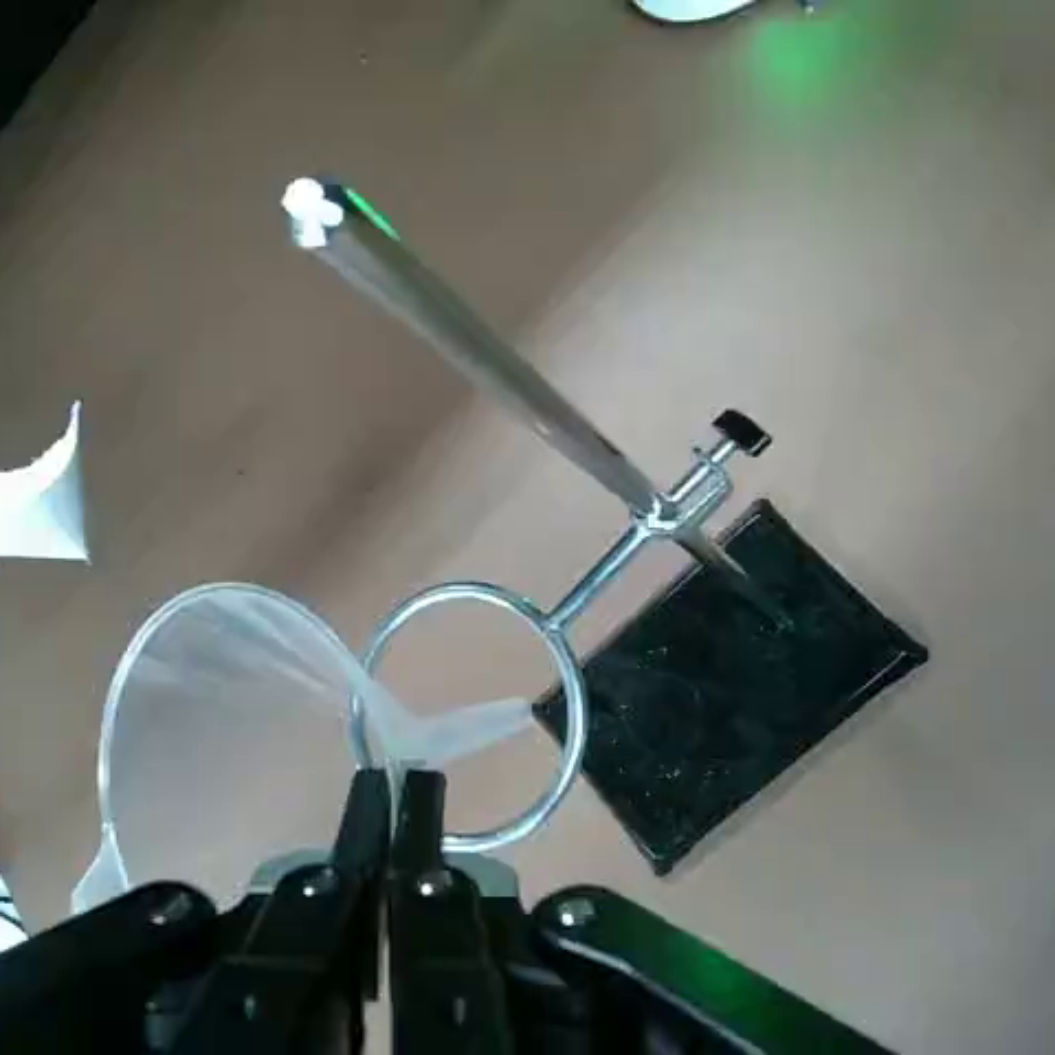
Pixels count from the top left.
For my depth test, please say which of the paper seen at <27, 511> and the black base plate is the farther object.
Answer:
the black base plate
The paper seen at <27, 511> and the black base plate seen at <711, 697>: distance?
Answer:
39.6 cm
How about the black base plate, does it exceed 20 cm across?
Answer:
no
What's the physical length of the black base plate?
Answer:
20.1 cm
